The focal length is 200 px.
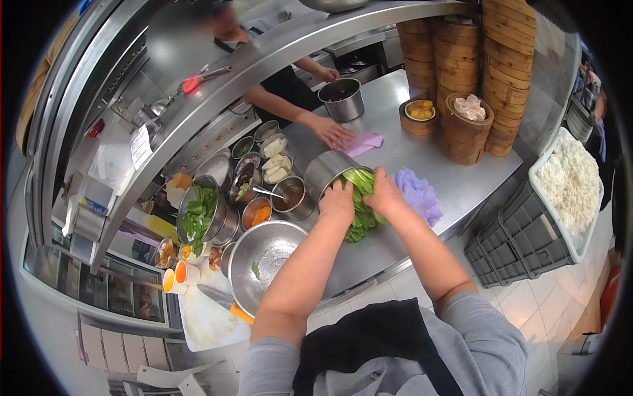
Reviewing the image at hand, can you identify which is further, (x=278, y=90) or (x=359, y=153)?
(x=278, y=90)

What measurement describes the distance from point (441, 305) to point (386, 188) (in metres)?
0.263

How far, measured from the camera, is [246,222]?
0.657 metres

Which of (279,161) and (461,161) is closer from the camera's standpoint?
(461,161)

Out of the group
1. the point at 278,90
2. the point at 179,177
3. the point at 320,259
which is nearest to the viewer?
the point at 320,259

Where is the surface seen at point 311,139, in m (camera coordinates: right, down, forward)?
(-0.030, -0.280, 0.830)

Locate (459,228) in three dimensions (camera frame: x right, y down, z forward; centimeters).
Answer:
(90.3, 14.8, 106.3)

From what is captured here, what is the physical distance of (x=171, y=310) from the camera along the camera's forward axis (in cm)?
123.2

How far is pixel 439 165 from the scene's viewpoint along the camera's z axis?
22.92 inches

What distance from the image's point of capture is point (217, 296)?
606mm

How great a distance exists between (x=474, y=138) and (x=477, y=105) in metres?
0.102

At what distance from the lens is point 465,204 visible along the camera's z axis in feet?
1.469

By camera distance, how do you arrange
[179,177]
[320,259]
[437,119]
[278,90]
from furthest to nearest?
[278,90], [179,177], [437,119], [320,259]

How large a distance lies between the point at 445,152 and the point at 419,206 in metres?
0.234

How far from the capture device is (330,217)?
38.8 cm

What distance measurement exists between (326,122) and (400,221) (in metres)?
0.476

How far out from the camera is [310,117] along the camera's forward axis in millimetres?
696

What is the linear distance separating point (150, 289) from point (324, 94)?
2.060 m

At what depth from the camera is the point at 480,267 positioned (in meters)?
0.885

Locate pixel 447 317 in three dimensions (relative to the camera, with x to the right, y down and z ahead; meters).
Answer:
(0.201, 0.175, 0.234)

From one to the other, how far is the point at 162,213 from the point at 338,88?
38.02 inches

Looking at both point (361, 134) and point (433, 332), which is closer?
point (433, 332)

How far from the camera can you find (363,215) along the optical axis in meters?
0.504
